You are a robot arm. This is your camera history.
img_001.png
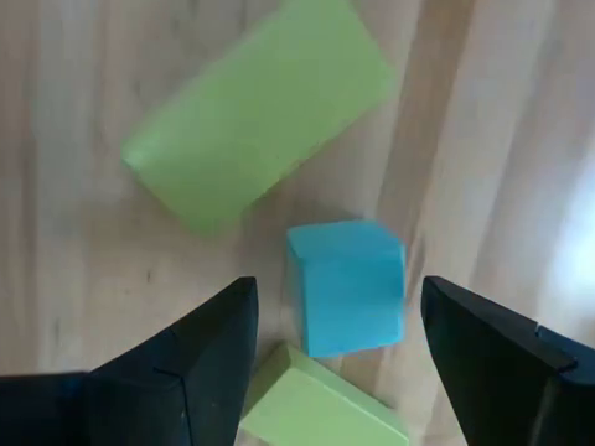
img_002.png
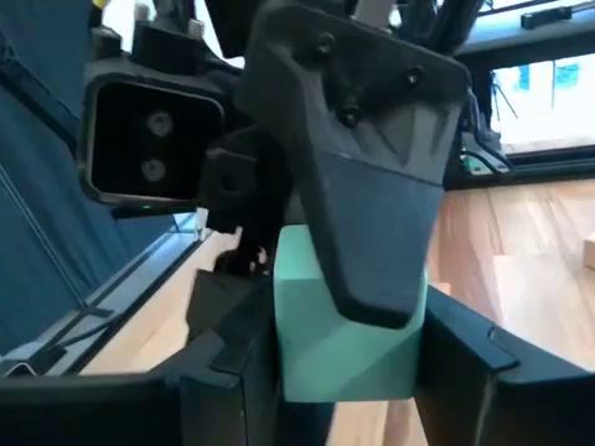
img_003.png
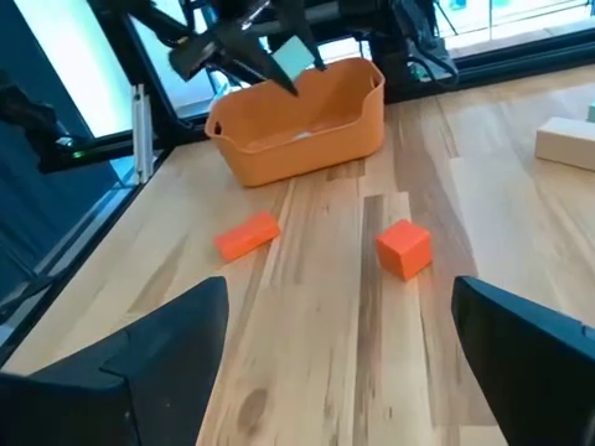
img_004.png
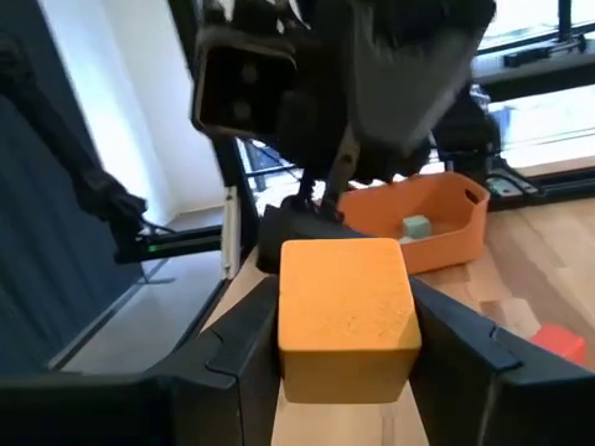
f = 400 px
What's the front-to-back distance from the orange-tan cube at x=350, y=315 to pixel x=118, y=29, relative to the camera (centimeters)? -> 270.2 cm
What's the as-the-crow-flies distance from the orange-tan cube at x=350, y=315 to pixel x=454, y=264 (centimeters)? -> 43.2 cm
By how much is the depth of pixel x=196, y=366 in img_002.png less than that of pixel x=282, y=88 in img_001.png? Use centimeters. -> 2.6 cm
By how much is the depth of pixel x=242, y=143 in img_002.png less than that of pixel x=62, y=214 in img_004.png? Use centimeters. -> 209.1 cm
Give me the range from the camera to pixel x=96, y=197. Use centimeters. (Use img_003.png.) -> 260.3 cm
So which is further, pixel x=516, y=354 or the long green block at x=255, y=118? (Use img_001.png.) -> the long green block at x=255, y=118
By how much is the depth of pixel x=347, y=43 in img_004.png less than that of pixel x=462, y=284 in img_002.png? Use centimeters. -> 27.1 cm
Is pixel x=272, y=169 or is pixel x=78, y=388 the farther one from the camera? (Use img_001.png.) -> pixel x=272, y=169
